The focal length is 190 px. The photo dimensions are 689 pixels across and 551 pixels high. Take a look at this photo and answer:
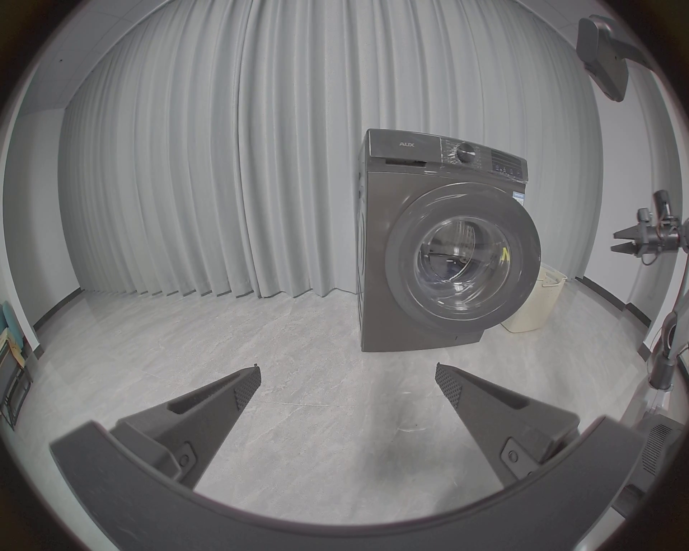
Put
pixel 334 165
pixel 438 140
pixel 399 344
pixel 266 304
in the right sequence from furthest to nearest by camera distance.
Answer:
pixel 266 304, pixel 334 165, pixel 399 344, pixel 438 140

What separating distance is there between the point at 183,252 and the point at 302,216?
3.050ft

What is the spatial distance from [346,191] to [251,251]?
2.207 feet

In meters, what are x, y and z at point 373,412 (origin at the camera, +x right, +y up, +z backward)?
(0.105, -0.476, -0.549)

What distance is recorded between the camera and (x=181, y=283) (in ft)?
3.98

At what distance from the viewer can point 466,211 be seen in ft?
1.71

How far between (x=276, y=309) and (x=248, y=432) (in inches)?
28.93

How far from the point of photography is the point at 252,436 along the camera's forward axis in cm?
45.4

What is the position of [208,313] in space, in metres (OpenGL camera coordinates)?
(-0.895, -0.255, -1.067)

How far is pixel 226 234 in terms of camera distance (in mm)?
1037

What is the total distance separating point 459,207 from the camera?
517mm

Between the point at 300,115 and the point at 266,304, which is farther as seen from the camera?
the point at 266,304

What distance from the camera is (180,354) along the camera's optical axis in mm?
734

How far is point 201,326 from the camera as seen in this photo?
942 millimetres

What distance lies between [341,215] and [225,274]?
0.91 metres

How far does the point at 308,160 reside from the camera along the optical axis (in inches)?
34.90

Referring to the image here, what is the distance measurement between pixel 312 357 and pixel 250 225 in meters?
0.81

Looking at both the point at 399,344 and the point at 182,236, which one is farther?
the point at 182,236

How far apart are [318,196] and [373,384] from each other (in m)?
0.95

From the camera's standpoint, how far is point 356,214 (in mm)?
1006

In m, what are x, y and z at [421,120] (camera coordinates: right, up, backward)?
(0.420, 0.831, -0.775)

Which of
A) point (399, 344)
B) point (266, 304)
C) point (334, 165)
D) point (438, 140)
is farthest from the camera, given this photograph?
point (266, 304)
